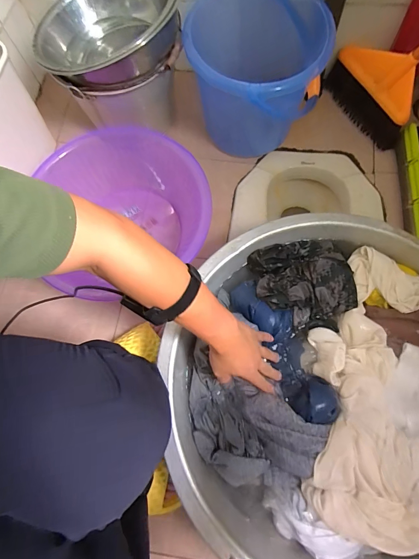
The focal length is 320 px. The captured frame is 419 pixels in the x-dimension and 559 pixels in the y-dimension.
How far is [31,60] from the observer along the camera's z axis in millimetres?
850

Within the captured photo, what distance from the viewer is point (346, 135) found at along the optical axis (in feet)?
2.881

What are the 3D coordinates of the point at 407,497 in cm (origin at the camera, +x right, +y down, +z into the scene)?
(31.4, 34.4, 51.9)

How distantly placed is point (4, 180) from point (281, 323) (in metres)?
0.504

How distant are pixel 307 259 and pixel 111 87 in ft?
1.794

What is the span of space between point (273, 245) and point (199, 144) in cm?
42.0

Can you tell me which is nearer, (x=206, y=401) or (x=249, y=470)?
(x=249, y=470)

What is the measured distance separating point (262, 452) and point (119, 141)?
2.418 ft

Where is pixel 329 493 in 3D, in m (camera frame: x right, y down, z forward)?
(0.198, 0.350, 0.540)

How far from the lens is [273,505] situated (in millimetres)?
558

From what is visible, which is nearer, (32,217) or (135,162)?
(32,217)

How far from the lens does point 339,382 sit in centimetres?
58.2

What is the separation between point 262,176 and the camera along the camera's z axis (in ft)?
2.865

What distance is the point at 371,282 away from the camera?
25.11 inches

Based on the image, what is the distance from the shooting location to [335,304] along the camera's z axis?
2.048ft

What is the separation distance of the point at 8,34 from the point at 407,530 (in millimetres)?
1341

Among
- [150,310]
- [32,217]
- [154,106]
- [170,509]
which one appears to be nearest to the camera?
[32,217]

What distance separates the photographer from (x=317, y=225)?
64.7cm

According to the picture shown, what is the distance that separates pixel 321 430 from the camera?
1.816 feet

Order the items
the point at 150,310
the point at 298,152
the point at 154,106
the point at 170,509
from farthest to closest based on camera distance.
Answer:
the point at 298,152
the point at 154,106
the point at 170,509
the point at 150,310

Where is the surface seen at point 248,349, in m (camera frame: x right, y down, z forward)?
(0.061, 0.110, 0.507)

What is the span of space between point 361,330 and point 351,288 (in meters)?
0.083
